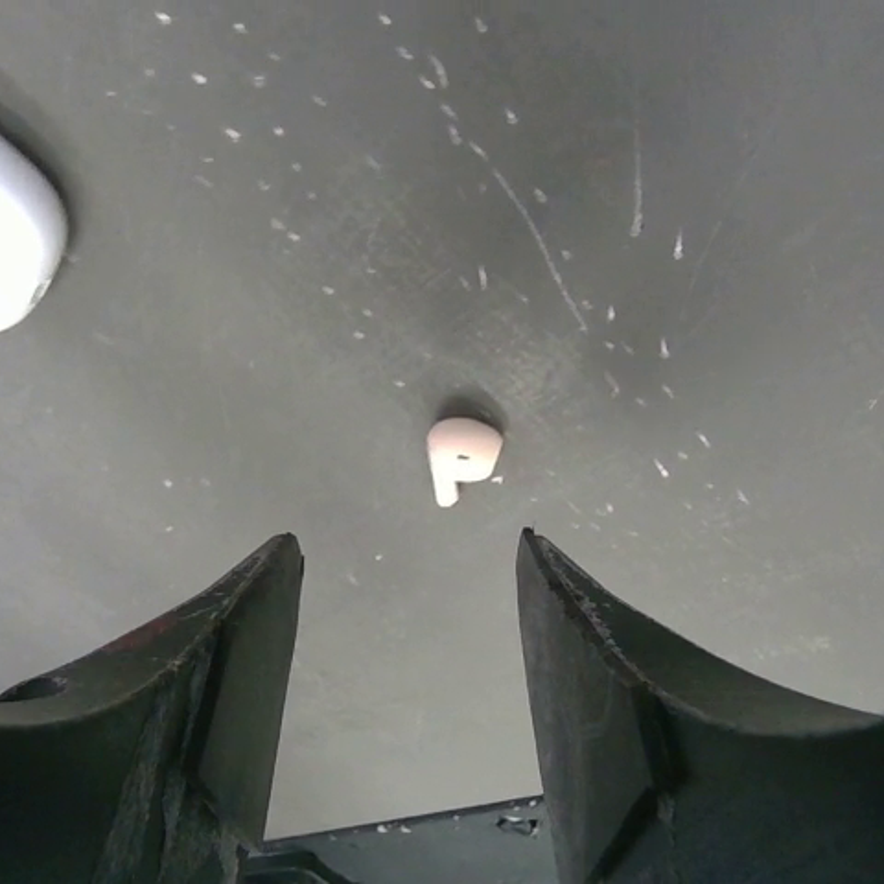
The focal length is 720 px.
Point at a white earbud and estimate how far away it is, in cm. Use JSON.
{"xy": [461, 442], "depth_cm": 17.0}
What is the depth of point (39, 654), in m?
0.355
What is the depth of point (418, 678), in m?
0.263
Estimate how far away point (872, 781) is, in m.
0.039
